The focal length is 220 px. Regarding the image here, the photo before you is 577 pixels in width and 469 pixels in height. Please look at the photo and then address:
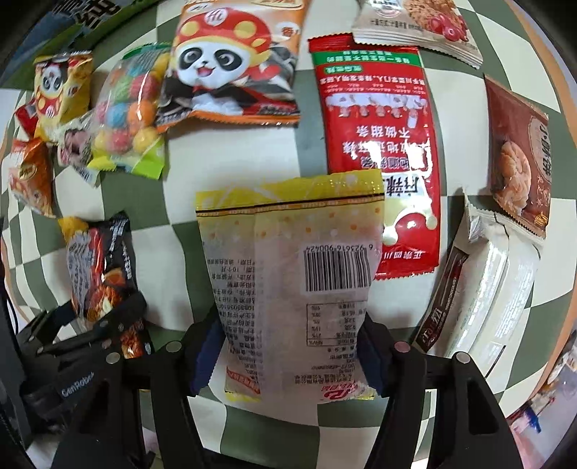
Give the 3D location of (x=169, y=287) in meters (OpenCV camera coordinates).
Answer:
(-0.077, 0.028, 0.128)

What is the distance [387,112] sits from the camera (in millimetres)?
80

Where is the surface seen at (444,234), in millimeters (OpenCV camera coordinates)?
(82, -5, 97)

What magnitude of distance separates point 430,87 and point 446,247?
88mm

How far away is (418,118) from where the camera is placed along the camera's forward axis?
3.07 inches

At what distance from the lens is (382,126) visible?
82 millimetres

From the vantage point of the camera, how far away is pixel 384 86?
7.6 centimetres

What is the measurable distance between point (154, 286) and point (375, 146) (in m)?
0.15

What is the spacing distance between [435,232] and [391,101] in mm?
65

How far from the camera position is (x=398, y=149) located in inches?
3.32

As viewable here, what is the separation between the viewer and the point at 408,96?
7.5 cm

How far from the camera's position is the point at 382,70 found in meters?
0.07

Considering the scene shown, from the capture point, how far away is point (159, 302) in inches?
5.21

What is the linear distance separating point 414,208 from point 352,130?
45 mm

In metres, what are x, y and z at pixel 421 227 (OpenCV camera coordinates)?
(0.062, -0.008, 0.092)

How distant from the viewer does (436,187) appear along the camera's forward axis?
0.281 feet
